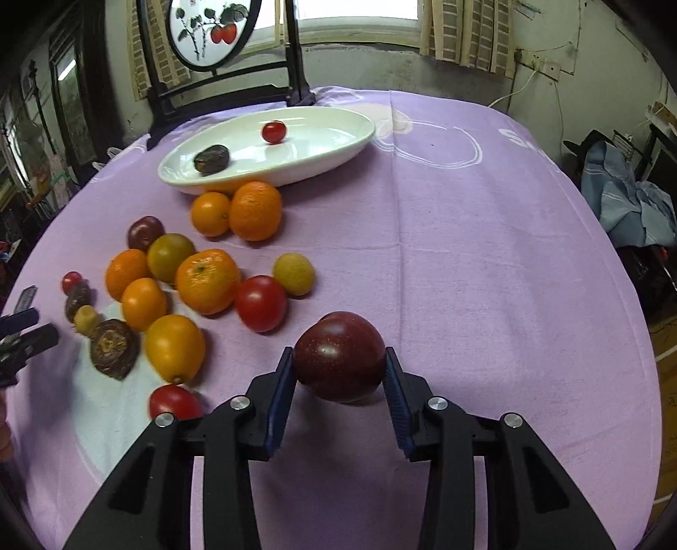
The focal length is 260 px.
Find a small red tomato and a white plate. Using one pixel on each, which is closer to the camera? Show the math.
Small red tomato: pixel (262, 296), depth ≈ 13.5 cm
White plate: pixel (323, 138), depth ≈ 28.9 cm
Depths: 13.5 < 28.9
Answer: small red tomato
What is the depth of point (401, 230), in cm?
19.2
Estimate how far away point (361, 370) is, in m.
0.10
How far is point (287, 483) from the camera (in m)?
0.10
